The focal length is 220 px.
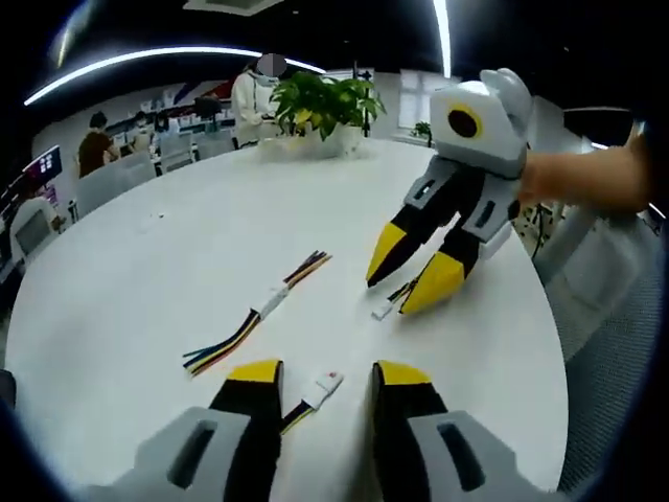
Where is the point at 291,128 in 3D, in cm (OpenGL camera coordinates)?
(-14.2, 45.9, -66.4)

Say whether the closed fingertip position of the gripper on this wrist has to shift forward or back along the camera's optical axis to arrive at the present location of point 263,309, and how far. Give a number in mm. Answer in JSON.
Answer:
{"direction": "forward", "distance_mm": 27}

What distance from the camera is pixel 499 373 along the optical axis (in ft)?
0.35

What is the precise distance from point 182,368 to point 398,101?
5.84 meters

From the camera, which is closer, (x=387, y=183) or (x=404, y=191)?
(x=404, y=191)

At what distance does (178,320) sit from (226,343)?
54 millimetres

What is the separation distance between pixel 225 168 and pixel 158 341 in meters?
0.64

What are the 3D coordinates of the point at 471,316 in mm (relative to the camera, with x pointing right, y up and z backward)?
(118, -47, -155)

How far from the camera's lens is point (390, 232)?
0.530ft

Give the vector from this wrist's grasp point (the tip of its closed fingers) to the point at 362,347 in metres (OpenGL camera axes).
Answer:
(0.023, -0.007, -0.012)

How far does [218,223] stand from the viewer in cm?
28.2

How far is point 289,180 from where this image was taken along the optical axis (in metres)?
0.45

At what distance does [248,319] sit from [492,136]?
0.21 meters

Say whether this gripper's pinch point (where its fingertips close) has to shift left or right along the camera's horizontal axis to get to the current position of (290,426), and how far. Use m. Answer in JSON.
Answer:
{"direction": "left", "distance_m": 0.019}

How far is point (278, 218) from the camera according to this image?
0.29m

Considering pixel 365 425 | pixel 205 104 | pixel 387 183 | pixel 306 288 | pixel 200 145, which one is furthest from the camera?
pixel 205 104

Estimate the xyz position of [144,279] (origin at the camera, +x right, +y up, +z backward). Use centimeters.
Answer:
(-20.6, -2.2, -17.8)

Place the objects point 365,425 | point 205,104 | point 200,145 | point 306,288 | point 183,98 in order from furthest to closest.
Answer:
point 183,98
point 205,104
point 200,145
point 306,288
point 365,425

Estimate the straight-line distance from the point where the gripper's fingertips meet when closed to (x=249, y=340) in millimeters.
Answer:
55

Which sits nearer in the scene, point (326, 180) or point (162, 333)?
point (162, 333)

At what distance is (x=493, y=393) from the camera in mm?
96

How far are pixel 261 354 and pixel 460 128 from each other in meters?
0.21

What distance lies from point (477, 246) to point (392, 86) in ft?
19.31

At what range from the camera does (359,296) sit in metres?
0.18

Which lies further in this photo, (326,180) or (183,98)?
(183,98)

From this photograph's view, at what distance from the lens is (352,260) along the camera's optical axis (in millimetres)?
214

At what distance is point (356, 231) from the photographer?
10.41 inches
